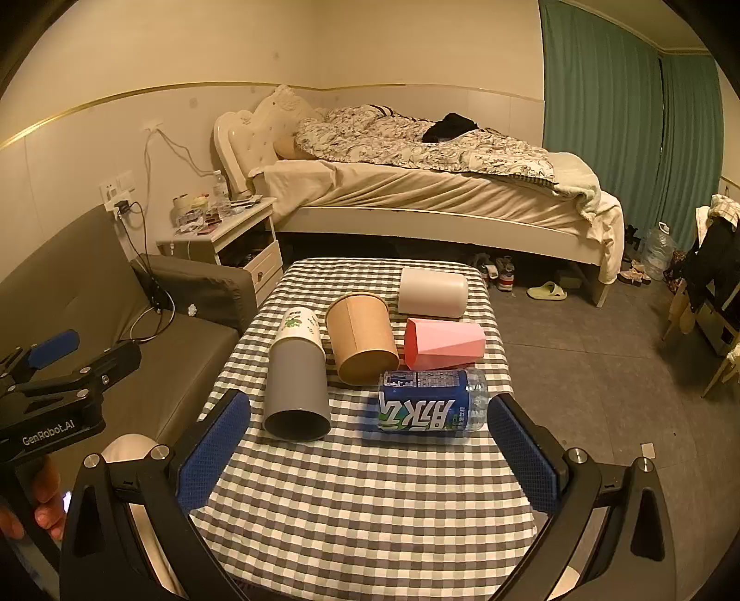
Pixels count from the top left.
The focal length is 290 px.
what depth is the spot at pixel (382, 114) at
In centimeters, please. 167.2 cm
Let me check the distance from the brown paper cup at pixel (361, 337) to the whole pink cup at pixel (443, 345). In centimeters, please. 9.8 cm
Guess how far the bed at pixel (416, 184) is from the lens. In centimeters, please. 116.9 cm
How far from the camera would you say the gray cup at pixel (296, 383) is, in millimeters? 273 mm
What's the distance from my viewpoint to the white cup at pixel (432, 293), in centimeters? 40.9 cm
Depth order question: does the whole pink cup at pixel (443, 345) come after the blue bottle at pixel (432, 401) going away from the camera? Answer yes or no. Yes
